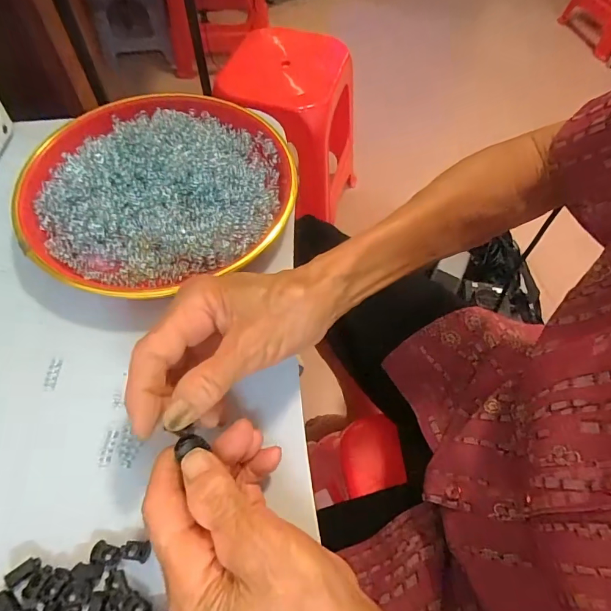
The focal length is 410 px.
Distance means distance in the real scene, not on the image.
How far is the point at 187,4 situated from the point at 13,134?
144.6 centimetres

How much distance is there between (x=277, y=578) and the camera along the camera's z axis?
0.557ft

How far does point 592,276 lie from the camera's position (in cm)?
25.3

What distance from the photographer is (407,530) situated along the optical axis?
0.351 m

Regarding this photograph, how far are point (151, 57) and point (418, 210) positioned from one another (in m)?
2.113

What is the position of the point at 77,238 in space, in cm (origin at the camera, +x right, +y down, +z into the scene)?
(-17.7, -5.3, 31.7)

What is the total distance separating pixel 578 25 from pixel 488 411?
8.039 ft

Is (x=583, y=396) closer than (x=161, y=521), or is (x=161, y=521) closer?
(x=161, y=521)

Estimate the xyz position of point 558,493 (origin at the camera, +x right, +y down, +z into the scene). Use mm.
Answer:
(132, 98, 214)

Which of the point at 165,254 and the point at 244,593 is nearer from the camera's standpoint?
the point at 244,593

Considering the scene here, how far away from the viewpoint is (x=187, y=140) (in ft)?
1.101

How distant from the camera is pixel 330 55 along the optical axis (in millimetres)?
943

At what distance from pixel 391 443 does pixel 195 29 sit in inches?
69.57

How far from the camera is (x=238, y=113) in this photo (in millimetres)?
382

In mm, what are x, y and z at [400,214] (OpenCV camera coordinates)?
(66, -63, 275)

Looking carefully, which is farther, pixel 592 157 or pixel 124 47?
pixel 124 47

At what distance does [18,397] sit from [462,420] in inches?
14.52

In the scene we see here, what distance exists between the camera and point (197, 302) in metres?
0.224

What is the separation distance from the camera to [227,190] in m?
0.335

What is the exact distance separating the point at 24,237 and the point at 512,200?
364 mm

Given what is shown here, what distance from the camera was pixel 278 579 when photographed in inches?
6.69

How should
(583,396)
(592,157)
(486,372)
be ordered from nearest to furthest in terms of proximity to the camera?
(583,396) → (592,157) → (486,372)

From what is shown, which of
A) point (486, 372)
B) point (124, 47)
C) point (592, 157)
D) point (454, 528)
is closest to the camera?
point (592, 157)
